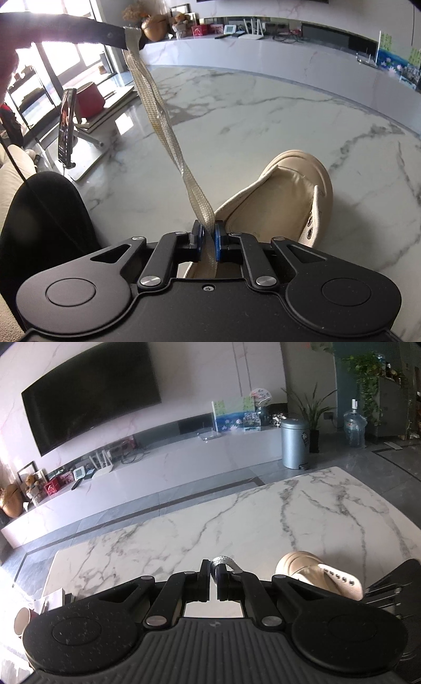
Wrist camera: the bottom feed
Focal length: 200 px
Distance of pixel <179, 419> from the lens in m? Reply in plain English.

Maybe 1.46 m.

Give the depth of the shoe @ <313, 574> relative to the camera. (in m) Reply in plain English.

0.29 m, roughly.

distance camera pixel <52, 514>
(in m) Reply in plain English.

About 1.34 m.

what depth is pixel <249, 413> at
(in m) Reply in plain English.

1.51 m from the camera.

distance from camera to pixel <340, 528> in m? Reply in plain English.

That's 0.42 m.

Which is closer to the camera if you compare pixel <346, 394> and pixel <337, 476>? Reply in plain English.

The nearer one is pixel <337, 476>.

